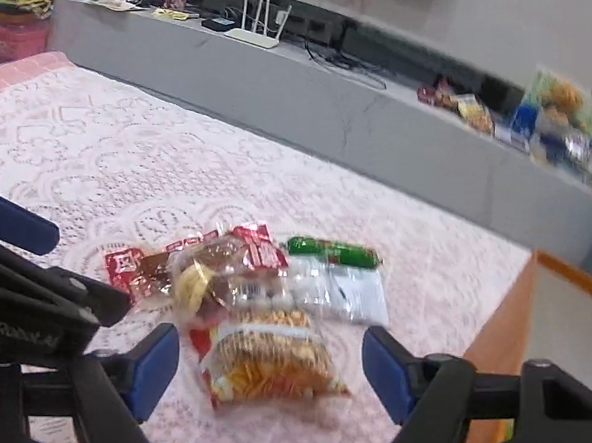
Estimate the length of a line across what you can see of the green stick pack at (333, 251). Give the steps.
Actual size ≈ 9.1 cm
Endpoints: (284, 243), (381, 260)
Apparent size = √((381 - 284)² + (260 - 243)²) = 98 px
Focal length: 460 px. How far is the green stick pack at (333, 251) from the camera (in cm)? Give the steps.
Distance from the camera = focal length · actual size / apparent size = 460 · 9.1 / 98 = 42.7 cm
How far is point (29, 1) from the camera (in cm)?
168.8
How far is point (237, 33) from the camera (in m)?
1.666
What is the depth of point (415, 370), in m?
0.098
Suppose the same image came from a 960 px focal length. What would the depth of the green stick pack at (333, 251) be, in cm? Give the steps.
Distance from the camera = focal length · actual size / apparent size = 960 · 9.1 / 98 = 89.1 cm
